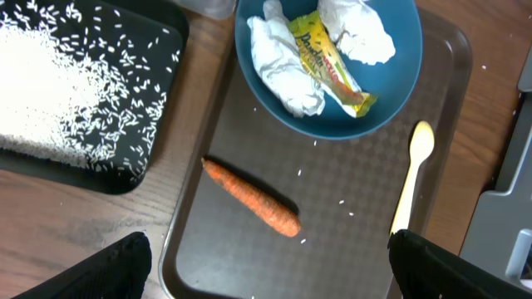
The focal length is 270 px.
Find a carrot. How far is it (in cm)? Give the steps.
Position in the image: (272, 212)
Endpoints: (202, 160), (298, 231)
Apparent span = √((298 − 202)² + (231 − 160)²) = 119 px
Real span ≈ 12.9 cm
Depth = focal length × real span / apparent span = 270 × 12.9 / 119 = 29.3 cm
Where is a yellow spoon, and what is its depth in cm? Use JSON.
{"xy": [421, 144], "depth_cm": 34.2}
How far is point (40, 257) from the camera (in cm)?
27.0
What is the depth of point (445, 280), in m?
0.068
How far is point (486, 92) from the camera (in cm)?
37.1
